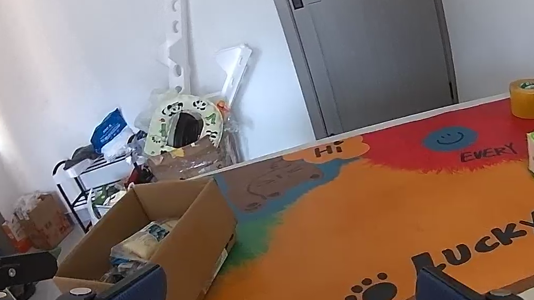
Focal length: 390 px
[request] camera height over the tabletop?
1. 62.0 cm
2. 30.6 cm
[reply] 2
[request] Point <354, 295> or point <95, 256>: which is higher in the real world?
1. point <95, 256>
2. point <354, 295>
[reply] 1
